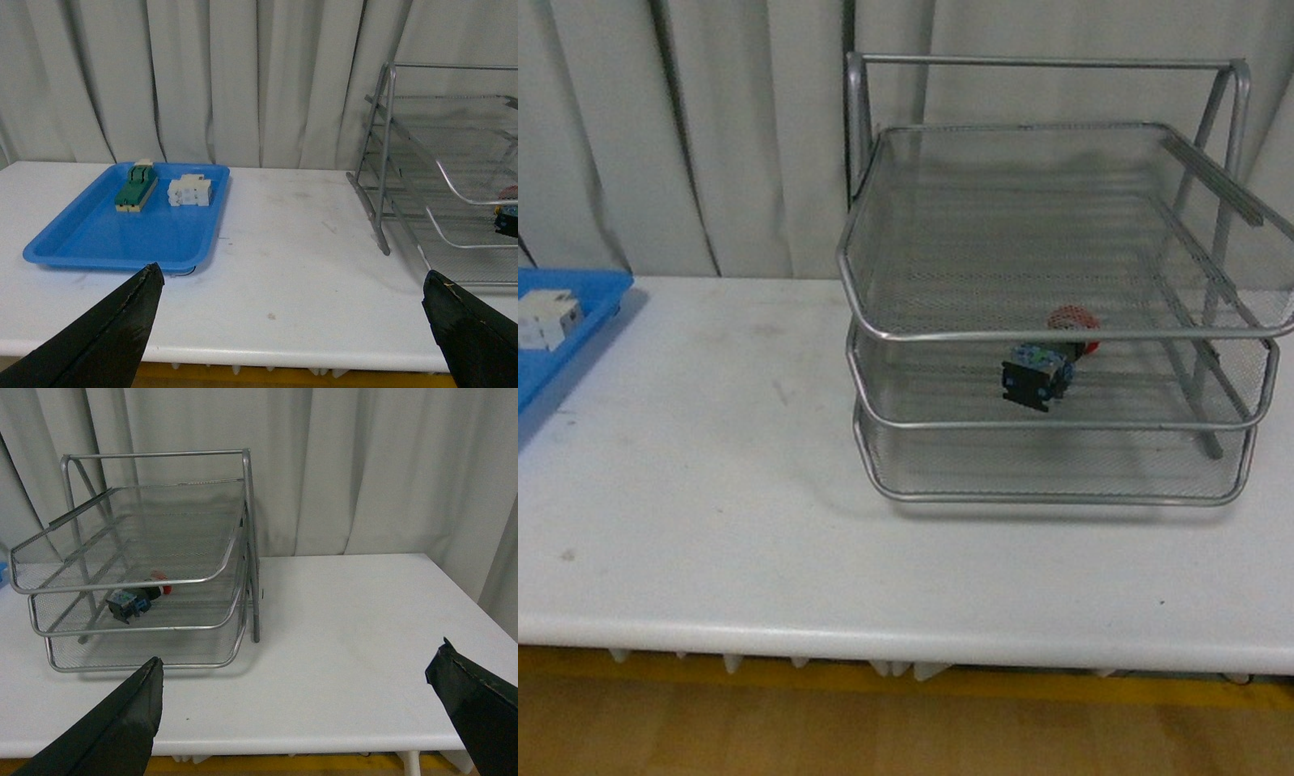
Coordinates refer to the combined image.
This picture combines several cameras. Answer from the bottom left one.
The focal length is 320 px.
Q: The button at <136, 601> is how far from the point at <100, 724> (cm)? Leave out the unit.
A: 50.0
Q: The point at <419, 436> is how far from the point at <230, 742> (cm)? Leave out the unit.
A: 59.6
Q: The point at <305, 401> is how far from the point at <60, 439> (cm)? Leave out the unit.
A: 45.4
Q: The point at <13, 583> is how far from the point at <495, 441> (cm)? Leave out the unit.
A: 78.1
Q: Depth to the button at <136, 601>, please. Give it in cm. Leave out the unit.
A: 54.0
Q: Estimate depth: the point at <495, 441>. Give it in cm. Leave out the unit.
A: 57.8
